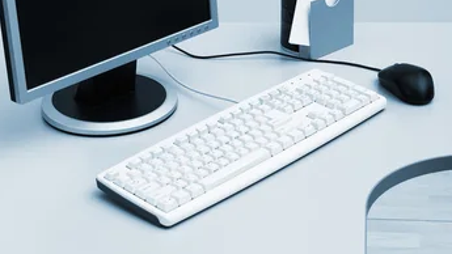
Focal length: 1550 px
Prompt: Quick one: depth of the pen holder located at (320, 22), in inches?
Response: 86.7

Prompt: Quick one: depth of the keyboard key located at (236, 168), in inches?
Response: 75.7

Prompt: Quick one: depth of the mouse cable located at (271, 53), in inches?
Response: 88.6

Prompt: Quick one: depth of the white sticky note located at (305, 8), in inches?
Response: 86.5

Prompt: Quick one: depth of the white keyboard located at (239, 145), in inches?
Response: 77.4

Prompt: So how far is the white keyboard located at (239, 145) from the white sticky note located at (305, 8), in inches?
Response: 12.6

